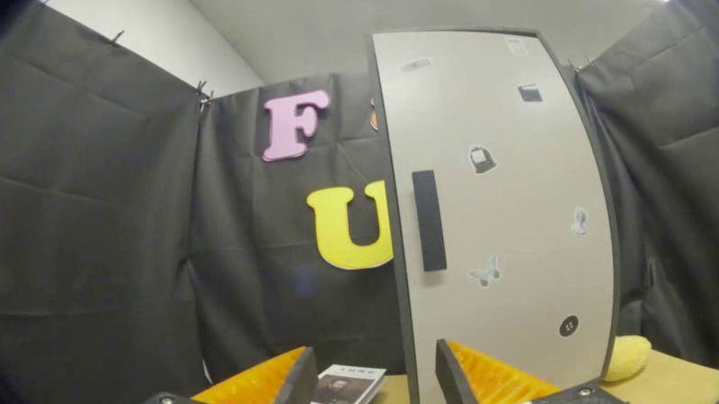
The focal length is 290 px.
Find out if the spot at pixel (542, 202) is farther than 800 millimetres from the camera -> nope
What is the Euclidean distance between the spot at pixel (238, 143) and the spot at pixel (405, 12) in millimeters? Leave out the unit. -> 1781
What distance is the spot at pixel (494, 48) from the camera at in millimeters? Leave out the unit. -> 464
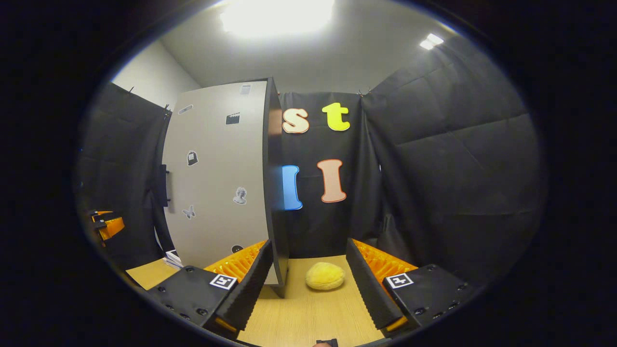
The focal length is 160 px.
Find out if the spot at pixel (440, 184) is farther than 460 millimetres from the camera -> nope
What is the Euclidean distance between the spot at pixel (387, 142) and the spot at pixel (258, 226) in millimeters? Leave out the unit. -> 330
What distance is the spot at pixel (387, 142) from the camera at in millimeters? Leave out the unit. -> 322
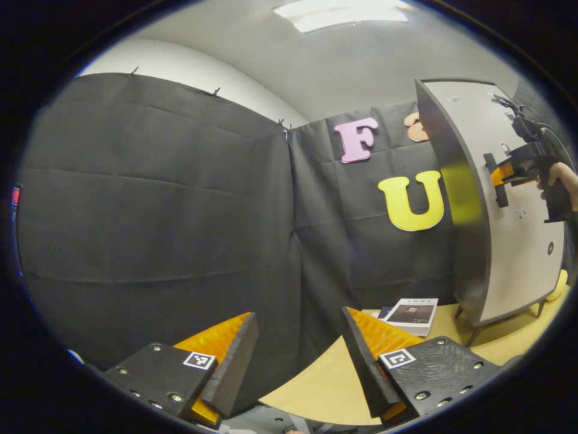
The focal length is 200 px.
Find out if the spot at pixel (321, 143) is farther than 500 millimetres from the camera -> yep
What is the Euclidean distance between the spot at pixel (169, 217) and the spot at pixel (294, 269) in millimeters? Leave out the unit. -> 749
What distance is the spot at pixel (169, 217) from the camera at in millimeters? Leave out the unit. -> 589
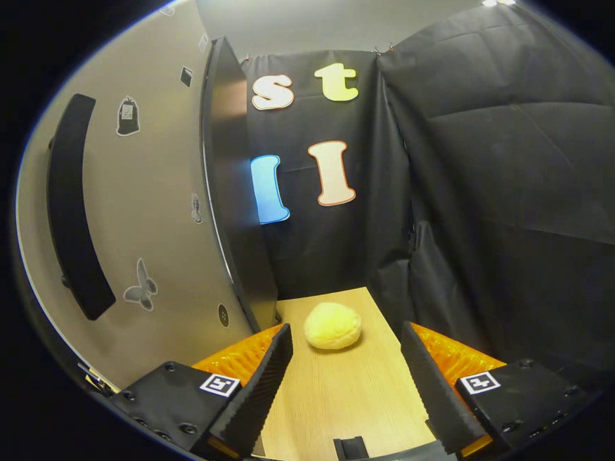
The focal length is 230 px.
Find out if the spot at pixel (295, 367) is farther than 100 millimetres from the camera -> yep
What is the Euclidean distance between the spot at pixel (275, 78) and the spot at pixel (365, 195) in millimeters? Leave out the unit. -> 308
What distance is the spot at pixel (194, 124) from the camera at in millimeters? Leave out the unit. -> 114
